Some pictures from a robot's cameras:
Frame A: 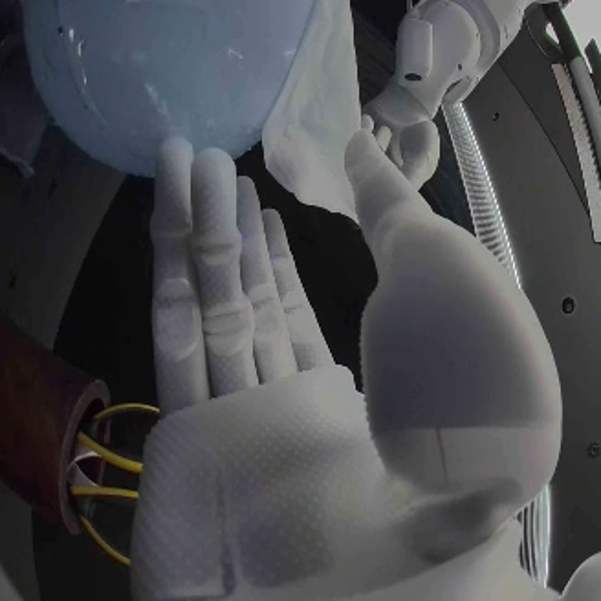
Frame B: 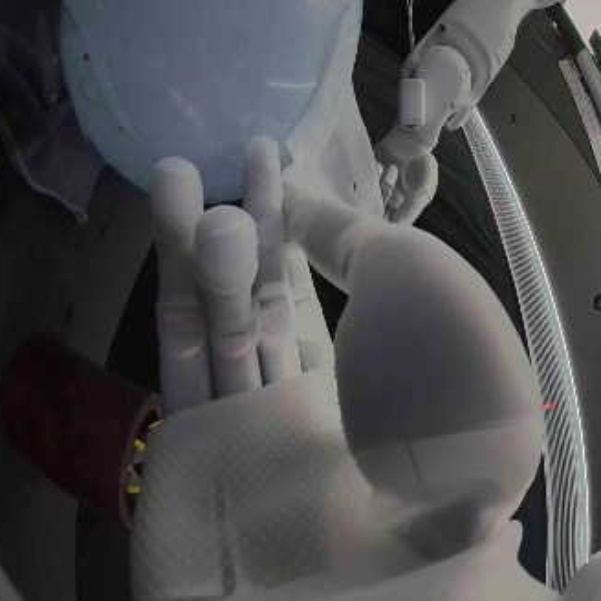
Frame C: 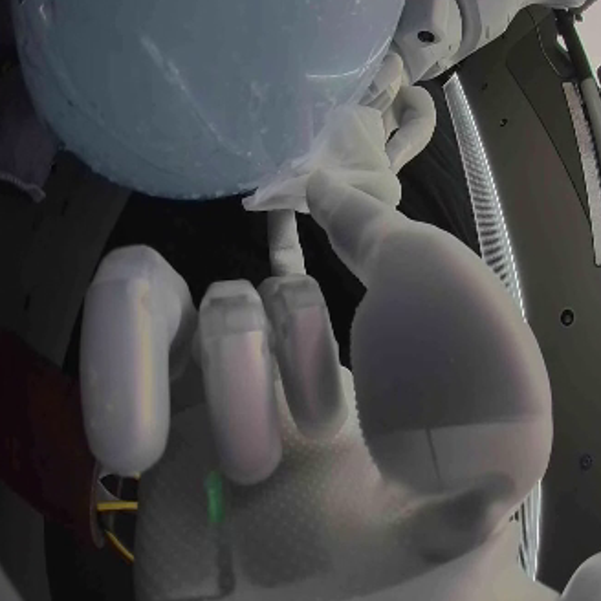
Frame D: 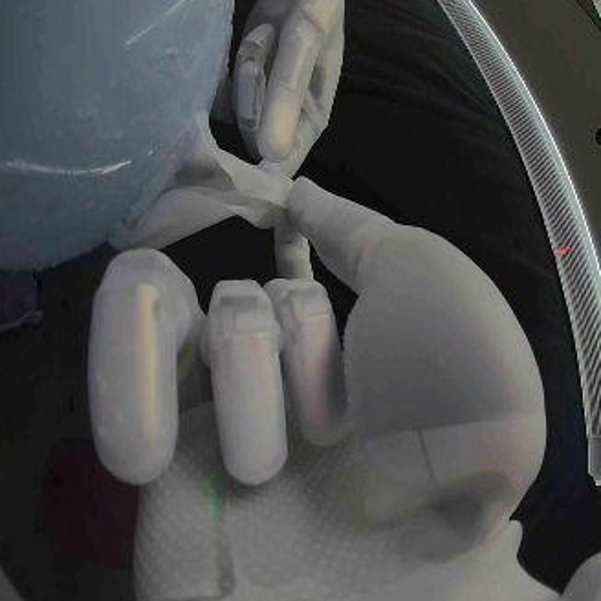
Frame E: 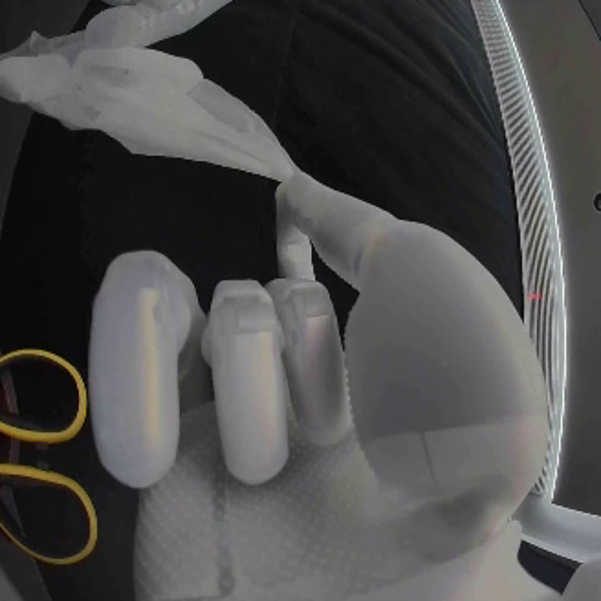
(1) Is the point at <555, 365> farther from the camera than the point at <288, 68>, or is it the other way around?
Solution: point at <555, 365>
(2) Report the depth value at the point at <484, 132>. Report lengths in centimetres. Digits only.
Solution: 91.3
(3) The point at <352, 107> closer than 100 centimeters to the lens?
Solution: yes
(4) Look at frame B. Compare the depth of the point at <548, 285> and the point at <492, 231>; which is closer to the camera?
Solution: point at <548, 285>
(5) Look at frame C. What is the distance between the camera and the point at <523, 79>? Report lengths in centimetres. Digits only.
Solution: 107.1
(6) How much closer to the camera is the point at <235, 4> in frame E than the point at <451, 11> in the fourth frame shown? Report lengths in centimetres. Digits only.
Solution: 55.9
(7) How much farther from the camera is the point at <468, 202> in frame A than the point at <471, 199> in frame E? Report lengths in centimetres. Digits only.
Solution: 65.0
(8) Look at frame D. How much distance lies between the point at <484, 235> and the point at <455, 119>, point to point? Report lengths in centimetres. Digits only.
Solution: 49.2
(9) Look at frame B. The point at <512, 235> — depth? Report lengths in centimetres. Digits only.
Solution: 123.2
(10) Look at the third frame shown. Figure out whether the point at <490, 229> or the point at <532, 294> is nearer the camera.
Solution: point at <532, 294>
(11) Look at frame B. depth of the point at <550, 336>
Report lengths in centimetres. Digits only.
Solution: 92.9
